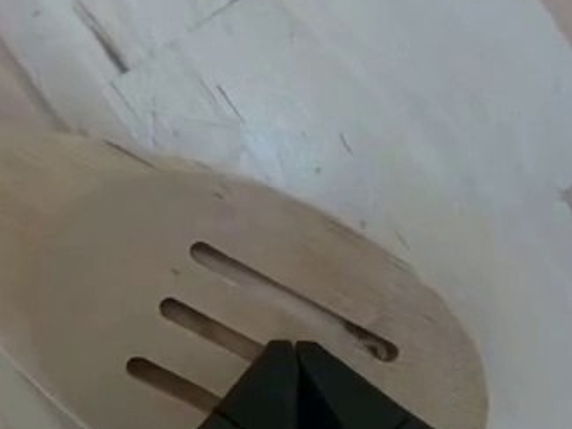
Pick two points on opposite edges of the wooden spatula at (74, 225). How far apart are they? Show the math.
Real span: about 4.5 cm
Edge pixels: (25, 371), (103, 142)
Span in the image = sqrt((103 - 25)^2 + (371 - 142)^2) = 242 px
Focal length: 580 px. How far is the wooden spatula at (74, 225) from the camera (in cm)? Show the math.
Distance = focal length * real span / span in the image = 580 * 4.5 / 242 = 10.8 cm
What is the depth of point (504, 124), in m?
0.118
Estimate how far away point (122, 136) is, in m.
0.111
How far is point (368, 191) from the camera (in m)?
0.116
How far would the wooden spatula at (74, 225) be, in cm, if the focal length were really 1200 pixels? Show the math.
Distance = focal length * real span / span in the image = 1200 * 4.5 / 242 = 22.3 cm
